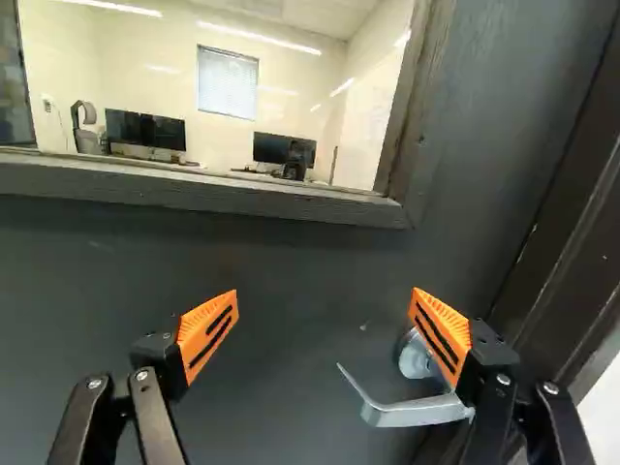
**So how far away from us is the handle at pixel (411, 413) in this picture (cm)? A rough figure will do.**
About 19 centimeters

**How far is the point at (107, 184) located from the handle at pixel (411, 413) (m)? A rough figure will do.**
About 0.28 meters

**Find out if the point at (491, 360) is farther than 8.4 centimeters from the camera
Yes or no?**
Yes

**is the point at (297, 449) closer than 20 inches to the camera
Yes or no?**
Yes

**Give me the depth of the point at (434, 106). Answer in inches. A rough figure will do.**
About 7 inches

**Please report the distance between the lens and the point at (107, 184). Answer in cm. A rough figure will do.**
About 14 centimeters

